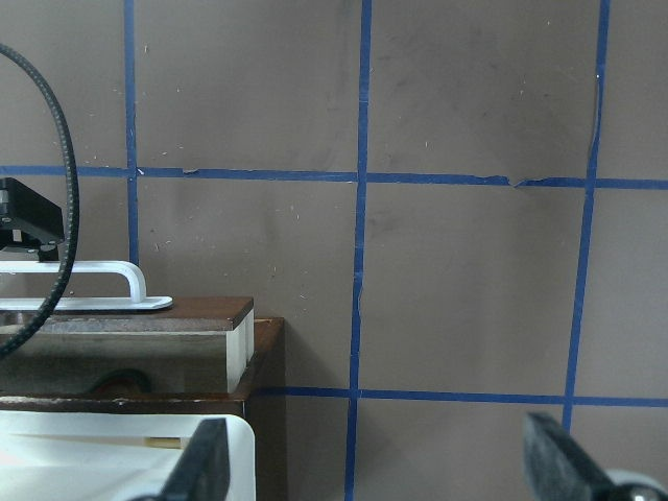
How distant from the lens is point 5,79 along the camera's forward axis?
0.504 m

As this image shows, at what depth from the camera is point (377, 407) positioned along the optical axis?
1.779 ft

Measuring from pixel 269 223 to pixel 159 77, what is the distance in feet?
0.616

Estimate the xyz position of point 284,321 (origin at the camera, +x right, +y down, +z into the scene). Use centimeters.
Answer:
(-5.6, 7.6, 53.2)

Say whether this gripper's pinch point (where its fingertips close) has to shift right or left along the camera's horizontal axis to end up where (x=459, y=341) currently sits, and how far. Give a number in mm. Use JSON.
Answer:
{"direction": "right", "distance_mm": 124}

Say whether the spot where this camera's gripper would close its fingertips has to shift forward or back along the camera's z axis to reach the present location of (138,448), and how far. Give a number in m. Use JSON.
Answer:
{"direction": "forward", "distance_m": 0.149}

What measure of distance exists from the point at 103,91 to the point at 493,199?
421mm

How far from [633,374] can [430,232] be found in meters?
0.274

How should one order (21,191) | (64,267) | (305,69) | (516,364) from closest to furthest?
1. (21,191)
2. (64,267)
3. (305,69)
4. (516,364)

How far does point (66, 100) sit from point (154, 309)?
0.267 meters

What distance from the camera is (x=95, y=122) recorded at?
19.97 inches

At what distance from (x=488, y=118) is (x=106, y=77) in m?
0.396

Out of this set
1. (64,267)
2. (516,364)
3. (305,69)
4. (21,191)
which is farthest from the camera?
(516,364)

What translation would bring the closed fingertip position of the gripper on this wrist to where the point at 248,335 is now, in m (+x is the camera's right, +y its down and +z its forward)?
(-0.087, 0.014, 0.260)

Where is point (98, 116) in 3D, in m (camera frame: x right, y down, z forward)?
(-0.248, -0.142, 0.506)

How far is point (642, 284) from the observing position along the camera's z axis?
0.515m

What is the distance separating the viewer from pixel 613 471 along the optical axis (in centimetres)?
54.5

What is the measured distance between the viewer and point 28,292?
53.5 centimetres

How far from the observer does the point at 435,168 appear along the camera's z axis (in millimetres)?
504

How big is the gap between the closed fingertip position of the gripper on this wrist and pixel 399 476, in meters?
0.444

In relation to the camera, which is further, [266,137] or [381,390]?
[381,390]

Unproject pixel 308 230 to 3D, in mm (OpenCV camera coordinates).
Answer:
(-29, -24, 517)

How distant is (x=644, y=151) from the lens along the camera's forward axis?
496 mm

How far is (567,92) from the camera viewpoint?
0.490 metres

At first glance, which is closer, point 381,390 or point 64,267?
point 64,267

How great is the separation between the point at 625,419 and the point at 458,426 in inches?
7.28

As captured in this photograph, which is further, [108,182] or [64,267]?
[108,182]
